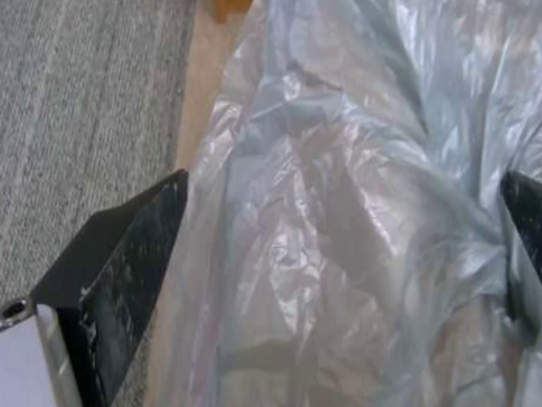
Q: Work out how far point column 34, row 29 is from the camera's viewpoint. Use m. Answer in a sentence.
A: Relative to the camera, point column 34, row 29 sits at a depth of 0.523 m.
Q: How far is point column 12, row 103 from where the picture was taken? Use m. Answer in a sentence.
A: Point column 12, row 103 is at a depth of 0.489 m.
Q: Point column 18, row 80 or point column 38, row 269: which one is nearer the camera? Answer in a sentence.
A: Looking at point column 18, row 80 and point column 38, row 269, the camera sits closer to point column 38, row 269.
Q: Estimate how far from the lens point column 42, row 257 is. Use m. Answer in a sentence.
A: From the lens, point column 42, row 257 is about 0.427 m away.
